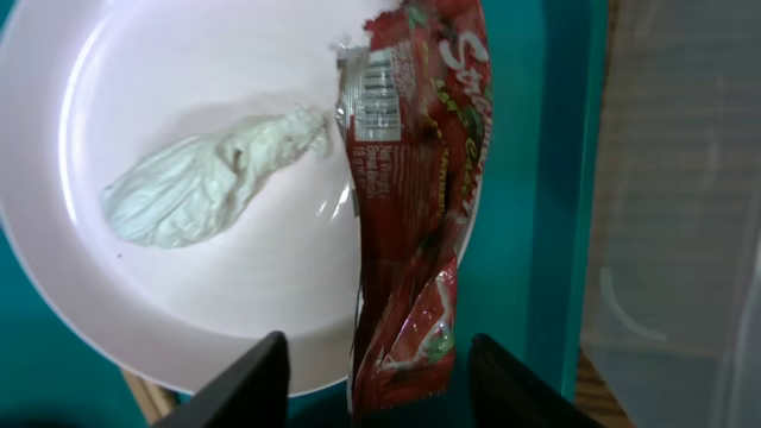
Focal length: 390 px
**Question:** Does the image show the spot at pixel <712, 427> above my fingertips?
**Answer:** No.

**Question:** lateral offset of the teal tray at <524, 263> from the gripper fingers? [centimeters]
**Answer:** My estimate is 6.1 centimeters to the right.

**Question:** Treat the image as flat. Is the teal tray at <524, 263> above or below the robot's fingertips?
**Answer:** In the image, the teal tray at <524, 263> is above the robot's fingertips.

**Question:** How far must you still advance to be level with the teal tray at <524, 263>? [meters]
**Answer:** 0.066 meters.

